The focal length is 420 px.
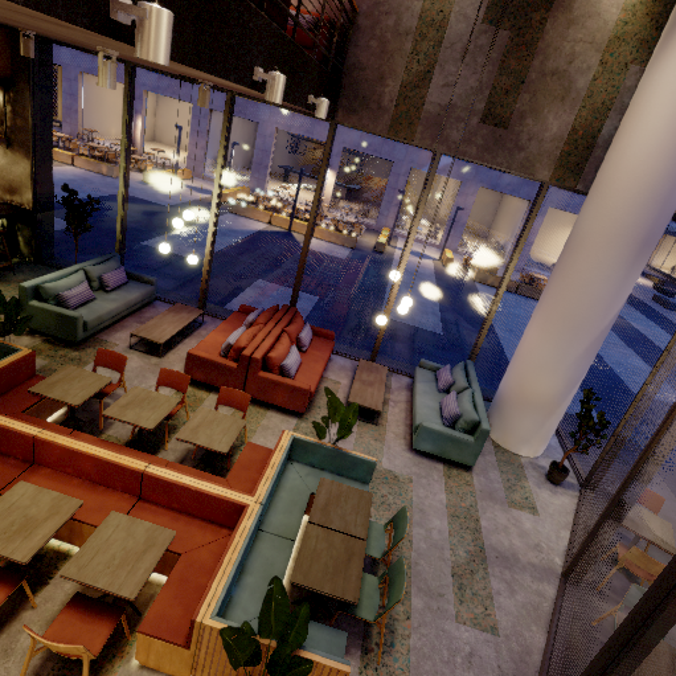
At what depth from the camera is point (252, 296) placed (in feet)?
39.4

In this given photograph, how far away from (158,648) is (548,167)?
831cm

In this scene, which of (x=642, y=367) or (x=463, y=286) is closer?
(x=642, y=367)

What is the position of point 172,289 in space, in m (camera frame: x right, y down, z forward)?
(-4.33, -1.33, 11.22)

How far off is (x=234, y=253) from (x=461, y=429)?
421 inches

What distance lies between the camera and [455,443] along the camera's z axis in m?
6.88

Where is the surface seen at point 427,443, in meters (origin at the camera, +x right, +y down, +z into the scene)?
(1.47, 1.69, 6.98)

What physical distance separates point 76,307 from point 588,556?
8.69m

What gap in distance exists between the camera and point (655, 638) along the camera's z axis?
9.78 feet

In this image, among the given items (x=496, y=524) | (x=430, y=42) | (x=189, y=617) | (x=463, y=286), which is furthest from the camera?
(x=463, y=286)

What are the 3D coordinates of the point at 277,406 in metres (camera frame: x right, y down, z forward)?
(-1.02, 1.13, 7.34)

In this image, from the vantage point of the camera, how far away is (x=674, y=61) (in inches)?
203

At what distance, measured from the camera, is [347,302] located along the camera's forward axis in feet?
44.0

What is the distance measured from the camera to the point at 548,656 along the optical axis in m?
4.67

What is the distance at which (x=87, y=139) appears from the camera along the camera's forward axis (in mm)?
25097

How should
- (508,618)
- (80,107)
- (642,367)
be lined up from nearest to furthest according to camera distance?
1. (508,618)
2. (642,367)
3. (80,107)

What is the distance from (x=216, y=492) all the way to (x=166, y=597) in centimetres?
94

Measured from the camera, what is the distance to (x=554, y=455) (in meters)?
8.04

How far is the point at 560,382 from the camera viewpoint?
7.06 m

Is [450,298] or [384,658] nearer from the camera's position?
[384,658]

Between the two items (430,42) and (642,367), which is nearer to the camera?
(430,42)

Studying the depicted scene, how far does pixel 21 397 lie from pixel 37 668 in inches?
121

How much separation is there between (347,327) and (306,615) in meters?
8.73
